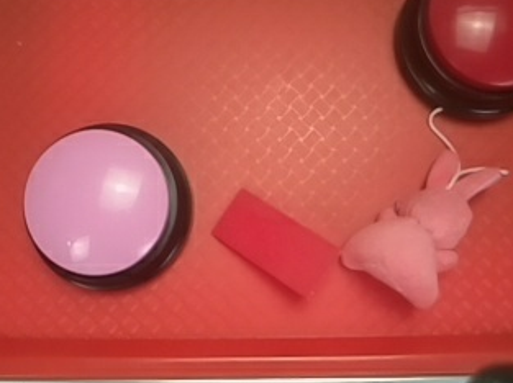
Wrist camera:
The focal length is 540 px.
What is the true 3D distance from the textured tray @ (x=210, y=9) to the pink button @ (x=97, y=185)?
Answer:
0.122 m
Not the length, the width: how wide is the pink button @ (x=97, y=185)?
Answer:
0.069 m
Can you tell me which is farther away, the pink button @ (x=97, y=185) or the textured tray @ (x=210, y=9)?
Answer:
the textured tray
